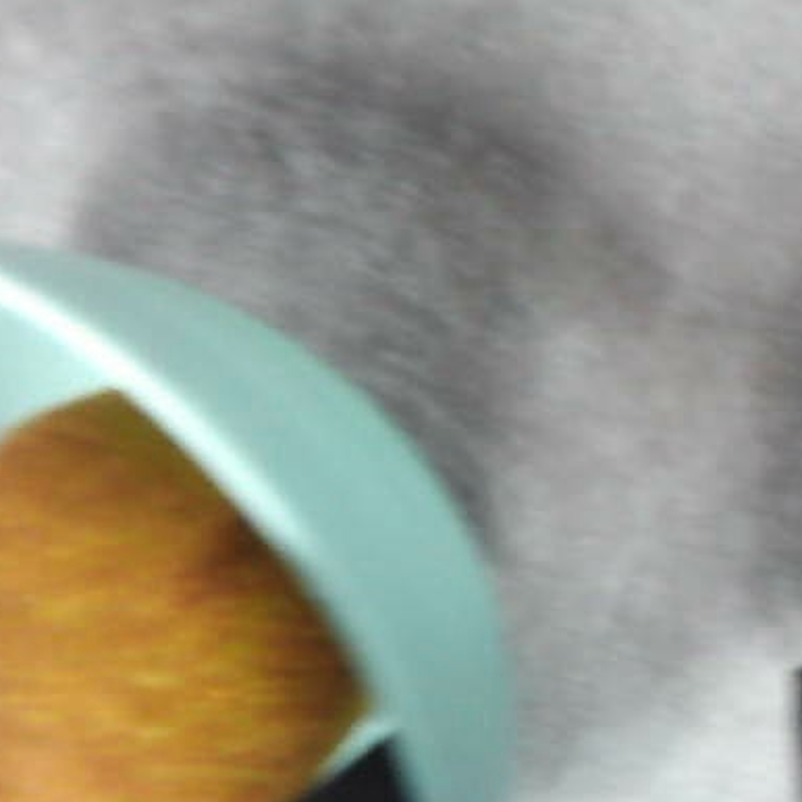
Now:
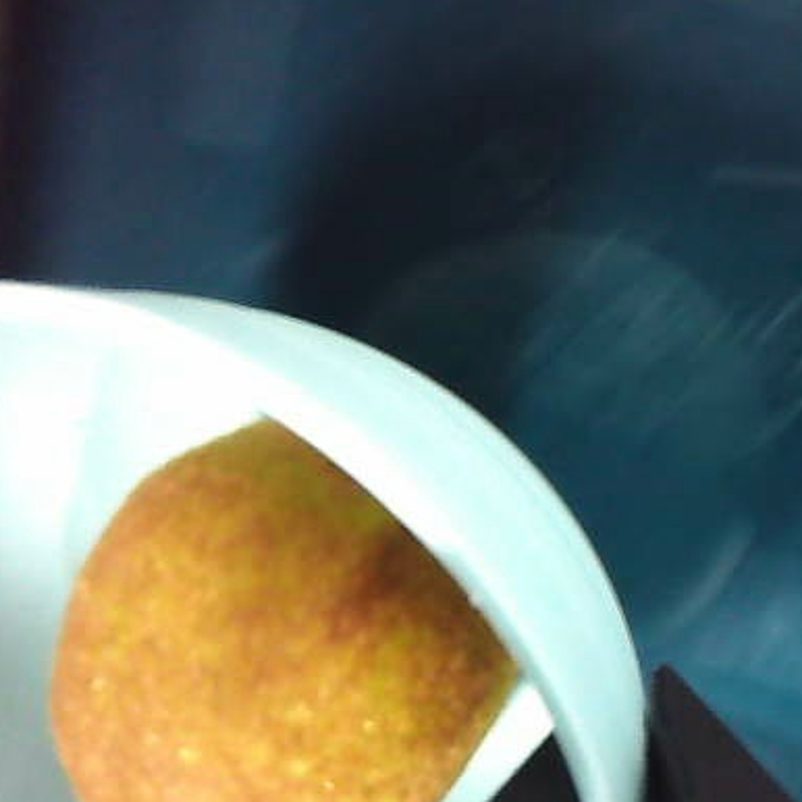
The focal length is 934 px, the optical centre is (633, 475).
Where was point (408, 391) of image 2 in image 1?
moved
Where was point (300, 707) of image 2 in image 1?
moved
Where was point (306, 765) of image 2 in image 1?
moved
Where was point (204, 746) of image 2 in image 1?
moved
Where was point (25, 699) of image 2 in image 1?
out of view
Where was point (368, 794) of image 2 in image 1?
moved
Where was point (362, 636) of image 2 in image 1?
moved
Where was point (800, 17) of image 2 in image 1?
out of view
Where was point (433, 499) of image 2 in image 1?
moved
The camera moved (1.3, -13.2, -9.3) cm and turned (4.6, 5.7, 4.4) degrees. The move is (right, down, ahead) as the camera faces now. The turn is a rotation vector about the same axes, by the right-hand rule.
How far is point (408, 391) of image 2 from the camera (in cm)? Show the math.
Match in image 1: it moved, so can't triangulate
Estimated depth ≈ 10.7 cm
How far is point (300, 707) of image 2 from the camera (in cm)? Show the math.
Match in image 1: it moved, so can't triangulate
Estimated depth ≈ 11.8 cm
